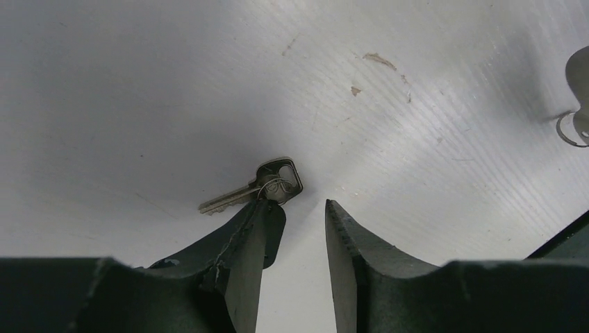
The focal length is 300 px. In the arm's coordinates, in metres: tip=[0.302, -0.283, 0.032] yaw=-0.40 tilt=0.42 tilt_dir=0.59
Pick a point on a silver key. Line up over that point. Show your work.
Silver key: at (273, 187)
Going straight down, the gripper lands at: (290, 194)
Error right in the image ≈ -0.009 m
Error up in the image ≈ 0.006 m
Image right, in the arm's axes = (cos(yaw), sin(yaw)) = (cos(-0.40), sin(-0.40)) = (0.921, -0.389)
Image up, in the arm's axes = (-sin(yaw), cos(yaw)) = (0.389, 0.921)
Move = error right · image right + error up · image up = -0.009 · (0.921, -0.389) + 0.006 · (0.389, 0.921) = (-0.006, 0.009) m
Goal = tip + move = (0.302, -0.283) + (-0.006, 0.009) = (0.296, -0.274) m
Distance to move = √((-0.006)² + 0.009²) = 0.011 m
Lined up before moving (within 0.02 m)? 0.011 < 0.02, so yes
